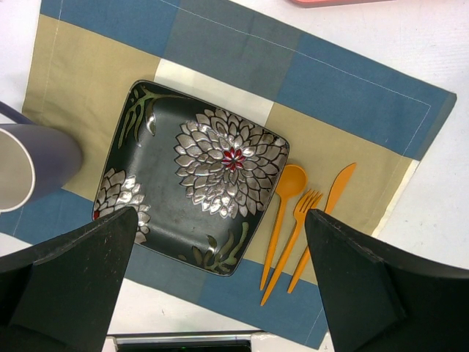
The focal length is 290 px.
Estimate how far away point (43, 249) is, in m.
0.087
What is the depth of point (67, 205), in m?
0.370
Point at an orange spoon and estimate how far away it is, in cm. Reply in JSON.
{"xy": [286, 198], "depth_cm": 35.0}
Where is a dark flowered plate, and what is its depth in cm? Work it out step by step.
Pixel: (198, 176)
Opposite edges: (109, 148), (264, 210)
Span in the image = √((264 − 109)² + (210 − 148)²) = 167 px
True span ≈ 19.4 cm
Distance = focal length × true span ÷ span in the image = 290 × 19.4 ÷ 167 = 33.7 cm
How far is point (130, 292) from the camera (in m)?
0.400
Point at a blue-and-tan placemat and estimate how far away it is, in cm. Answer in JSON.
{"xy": [352, 88], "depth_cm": 31.9}
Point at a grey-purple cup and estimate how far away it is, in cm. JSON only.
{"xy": [32, 164], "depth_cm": 25.7}
